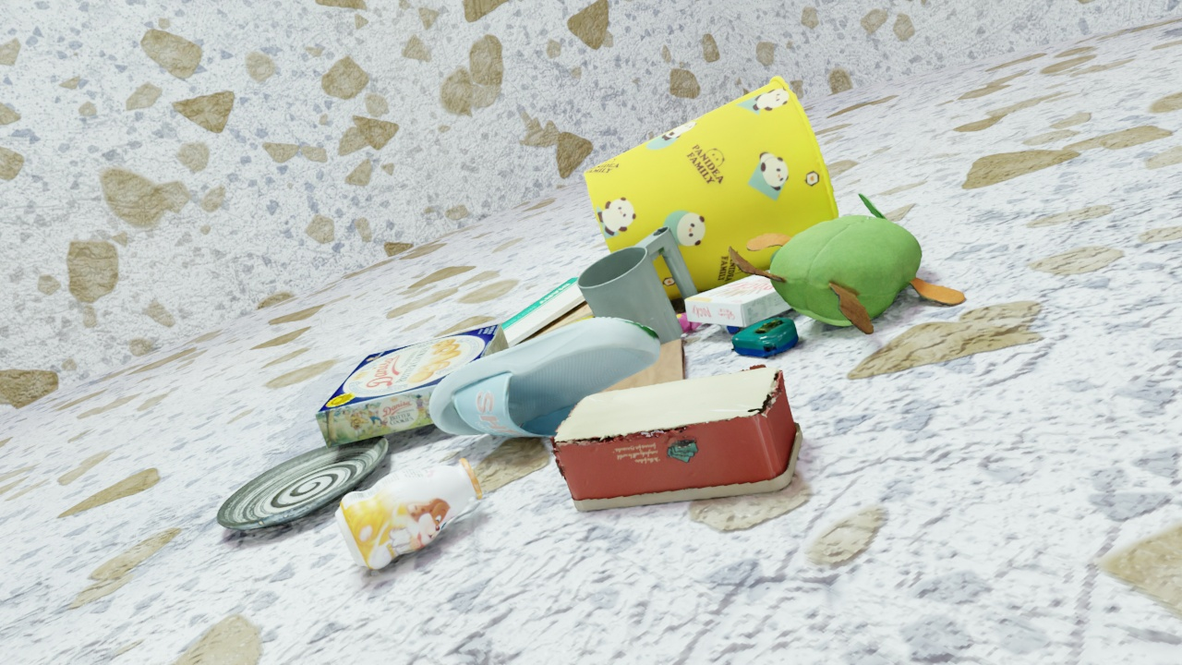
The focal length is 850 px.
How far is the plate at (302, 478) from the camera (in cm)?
85.6
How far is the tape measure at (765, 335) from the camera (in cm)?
81.8
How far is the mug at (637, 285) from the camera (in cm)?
92.0
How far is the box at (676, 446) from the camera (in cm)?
62.2
